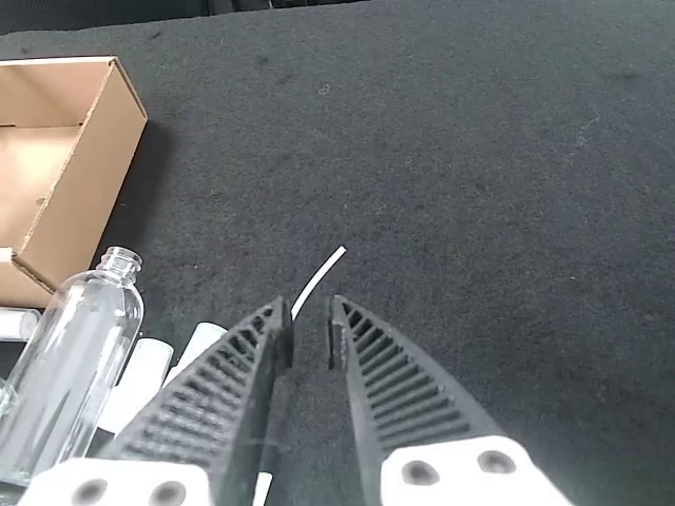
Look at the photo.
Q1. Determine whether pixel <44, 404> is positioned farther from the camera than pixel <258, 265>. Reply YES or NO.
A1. NO

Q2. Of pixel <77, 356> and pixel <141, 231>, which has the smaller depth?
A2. pixel <77, 356>

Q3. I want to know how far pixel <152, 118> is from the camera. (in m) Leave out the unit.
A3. 0.313

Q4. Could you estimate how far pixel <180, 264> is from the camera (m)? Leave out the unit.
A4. 0.251

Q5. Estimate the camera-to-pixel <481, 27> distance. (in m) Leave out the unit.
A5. 0.328

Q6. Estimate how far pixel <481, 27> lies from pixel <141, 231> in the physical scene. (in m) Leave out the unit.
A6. 0.258

